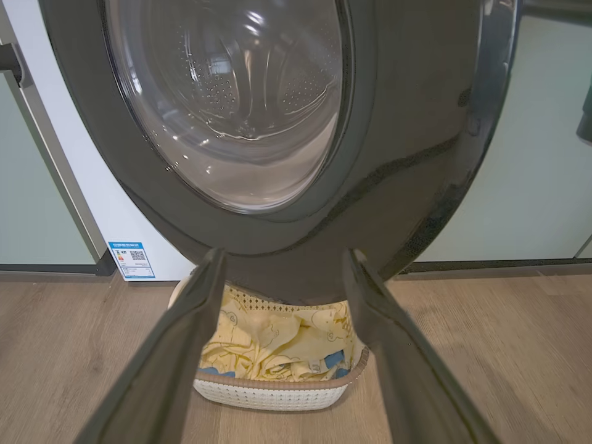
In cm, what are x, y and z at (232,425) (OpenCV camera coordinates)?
(-10.0, 32.5, 48.3)

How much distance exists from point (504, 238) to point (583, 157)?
201 millimetres

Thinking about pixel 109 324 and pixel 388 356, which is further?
pixel 109 324

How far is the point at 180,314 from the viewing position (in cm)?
7.8

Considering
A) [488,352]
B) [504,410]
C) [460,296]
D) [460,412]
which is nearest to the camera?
[460,412]

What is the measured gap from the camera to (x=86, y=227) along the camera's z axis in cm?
57.0

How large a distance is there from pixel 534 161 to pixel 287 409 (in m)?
0.577

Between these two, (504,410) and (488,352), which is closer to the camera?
(504,410)

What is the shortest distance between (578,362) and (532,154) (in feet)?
1.400

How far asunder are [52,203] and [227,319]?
37.9 centimetres

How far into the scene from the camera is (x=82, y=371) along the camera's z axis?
547 millimetres

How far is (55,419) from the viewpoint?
0.482m

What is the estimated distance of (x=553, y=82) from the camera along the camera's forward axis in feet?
1.410

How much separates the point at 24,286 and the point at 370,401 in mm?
813

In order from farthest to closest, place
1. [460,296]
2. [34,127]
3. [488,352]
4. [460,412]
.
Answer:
[460,296], [488,352], [34,127], [460,412]

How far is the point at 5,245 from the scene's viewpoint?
0.583m

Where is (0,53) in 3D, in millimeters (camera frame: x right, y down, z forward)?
(-392, -224, 365)

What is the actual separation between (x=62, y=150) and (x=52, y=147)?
0.57 inches

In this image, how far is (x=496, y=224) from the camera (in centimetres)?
61.1

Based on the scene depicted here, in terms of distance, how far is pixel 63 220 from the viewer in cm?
55.0

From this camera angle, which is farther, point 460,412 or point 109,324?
point 109,324

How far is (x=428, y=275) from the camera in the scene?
75.6cm

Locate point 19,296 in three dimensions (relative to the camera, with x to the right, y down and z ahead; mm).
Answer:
(-646, 175, 673)
